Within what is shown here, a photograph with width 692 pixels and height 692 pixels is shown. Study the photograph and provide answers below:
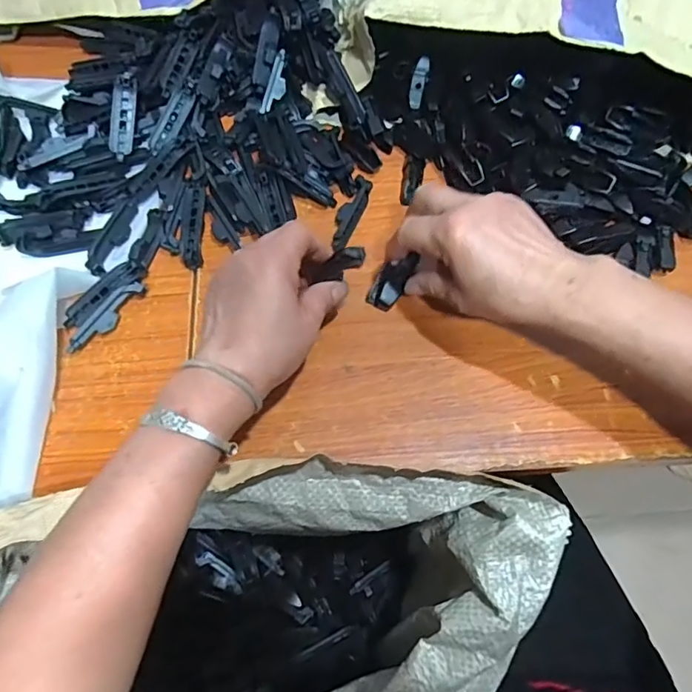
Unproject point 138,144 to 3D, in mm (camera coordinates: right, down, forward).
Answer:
(-188, -184, 470)

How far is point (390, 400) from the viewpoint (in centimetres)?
38.8

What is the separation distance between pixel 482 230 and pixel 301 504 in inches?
8.75

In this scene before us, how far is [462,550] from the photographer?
0.35m

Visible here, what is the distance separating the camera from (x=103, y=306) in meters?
0.41

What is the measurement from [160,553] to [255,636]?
0.23m

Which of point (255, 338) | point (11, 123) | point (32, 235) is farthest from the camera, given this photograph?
point (11, 123)

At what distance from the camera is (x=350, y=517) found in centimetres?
37.1

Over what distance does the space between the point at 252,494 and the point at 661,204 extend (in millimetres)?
395

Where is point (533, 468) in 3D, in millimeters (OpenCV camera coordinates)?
(133, 87, 368)

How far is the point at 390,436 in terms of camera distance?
37.8cm

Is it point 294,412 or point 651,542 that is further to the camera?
point 651,542

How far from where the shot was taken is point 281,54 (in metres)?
0.48

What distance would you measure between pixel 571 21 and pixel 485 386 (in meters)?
0.28

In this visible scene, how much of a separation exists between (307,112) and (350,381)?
0.884 feet

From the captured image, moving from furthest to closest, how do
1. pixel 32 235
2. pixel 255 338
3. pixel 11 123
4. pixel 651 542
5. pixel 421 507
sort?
pixel 651 542 → pixel 11 123 → pixel 32 235 → pixel 421 507 → pixel 255 338

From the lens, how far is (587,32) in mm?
385

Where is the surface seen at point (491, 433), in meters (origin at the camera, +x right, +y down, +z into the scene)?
(0.107, 0.064, 0.378)

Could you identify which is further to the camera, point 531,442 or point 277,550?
point 277,550

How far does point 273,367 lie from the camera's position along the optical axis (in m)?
0.32

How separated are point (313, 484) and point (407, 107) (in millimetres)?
347

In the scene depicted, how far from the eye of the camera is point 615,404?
38.2 cm

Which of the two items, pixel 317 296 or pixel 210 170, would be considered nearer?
pixel 317 296
